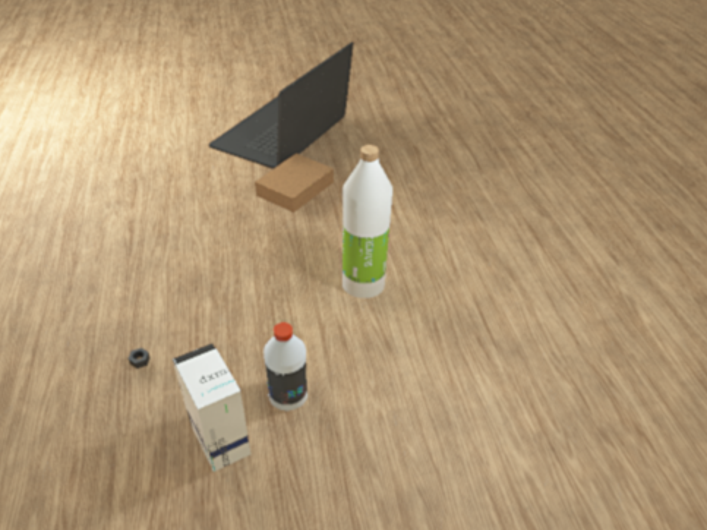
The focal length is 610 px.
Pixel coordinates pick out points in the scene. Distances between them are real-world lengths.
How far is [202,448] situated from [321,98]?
3.265 feet

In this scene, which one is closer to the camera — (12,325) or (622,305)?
(12,325)

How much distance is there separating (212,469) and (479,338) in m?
0.538

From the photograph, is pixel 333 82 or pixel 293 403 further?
pixel 333 82

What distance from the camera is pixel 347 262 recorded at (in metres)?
1.188

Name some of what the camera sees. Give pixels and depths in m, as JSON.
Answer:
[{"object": "laptop", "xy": [297, 114], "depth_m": 1.538}, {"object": "bottle", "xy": [366, 226], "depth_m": 1.110}, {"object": "box", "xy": [294, 182], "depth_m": 1.464}]

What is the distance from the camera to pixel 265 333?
115.0 cm

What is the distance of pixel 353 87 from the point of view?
1951 millimetres

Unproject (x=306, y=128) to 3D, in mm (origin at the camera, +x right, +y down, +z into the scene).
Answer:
(-123, -356, 1611)

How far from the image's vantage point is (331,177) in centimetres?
152.3

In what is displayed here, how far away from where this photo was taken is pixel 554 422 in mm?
1014

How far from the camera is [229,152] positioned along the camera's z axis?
1.626 meters

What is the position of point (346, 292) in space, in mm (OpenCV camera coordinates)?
(-15, 55, 1241)

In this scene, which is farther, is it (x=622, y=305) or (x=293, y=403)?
(x=622, y=305)

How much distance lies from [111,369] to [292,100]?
765 millimetres

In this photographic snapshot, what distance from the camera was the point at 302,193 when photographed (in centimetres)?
144.0

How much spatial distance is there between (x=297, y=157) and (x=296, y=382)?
2.413 feet

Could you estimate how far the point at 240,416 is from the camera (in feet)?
2.885
